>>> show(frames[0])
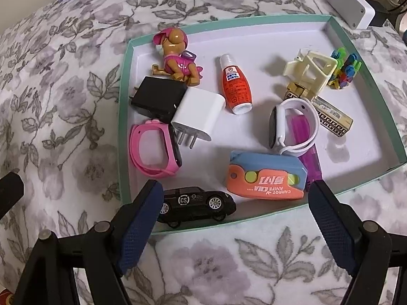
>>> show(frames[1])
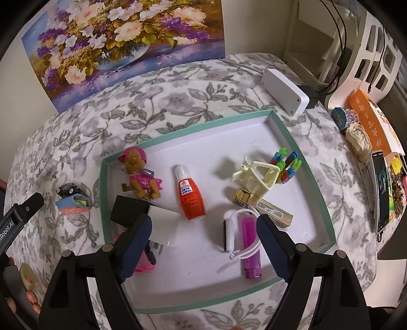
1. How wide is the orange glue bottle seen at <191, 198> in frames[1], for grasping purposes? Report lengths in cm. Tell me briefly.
2.9cm wide.
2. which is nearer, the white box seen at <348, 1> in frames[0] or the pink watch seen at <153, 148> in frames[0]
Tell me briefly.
the pink watch
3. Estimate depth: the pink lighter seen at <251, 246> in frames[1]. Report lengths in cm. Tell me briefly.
About 16.2cm.
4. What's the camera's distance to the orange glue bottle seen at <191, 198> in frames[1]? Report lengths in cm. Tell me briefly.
The depth is 18.8cm.
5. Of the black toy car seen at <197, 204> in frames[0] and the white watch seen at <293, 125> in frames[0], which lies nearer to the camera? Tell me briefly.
The nearer one is the black toy car.
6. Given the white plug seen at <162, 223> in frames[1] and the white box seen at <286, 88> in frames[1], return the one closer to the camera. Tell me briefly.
The white plug is closer.
